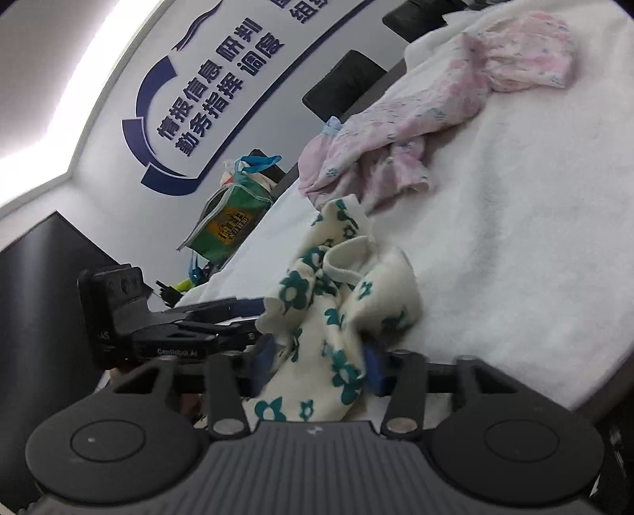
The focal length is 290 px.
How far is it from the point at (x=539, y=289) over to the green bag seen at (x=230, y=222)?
approximately 0.83 m
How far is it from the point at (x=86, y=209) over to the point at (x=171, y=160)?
approximately 1.19 m
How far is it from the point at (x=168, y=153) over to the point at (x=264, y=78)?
approximately 1.18 m
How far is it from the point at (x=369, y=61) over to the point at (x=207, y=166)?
approximately 1.87 m
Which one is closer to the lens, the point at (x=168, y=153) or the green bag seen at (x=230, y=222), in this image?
the green bag seen at (x=230, y=222)
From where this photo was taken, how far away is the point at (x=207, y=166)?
approximately 2.63 m
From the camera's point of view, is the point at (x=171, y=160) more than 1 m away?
yes
